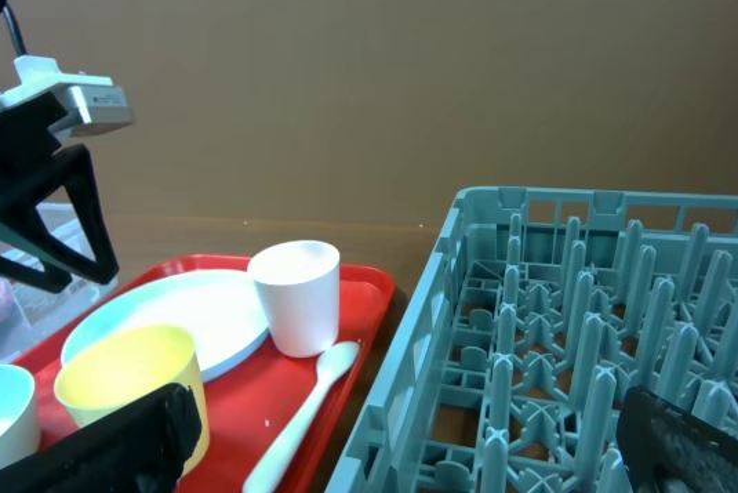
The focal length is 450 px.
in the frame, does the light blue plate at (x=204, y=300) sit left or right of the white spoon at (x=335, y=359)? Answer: left
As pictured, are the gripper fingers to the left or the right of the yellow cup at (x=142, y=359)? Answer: right
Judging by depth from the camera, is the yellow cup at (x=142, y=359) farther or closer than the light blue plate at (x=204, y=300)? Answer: closer
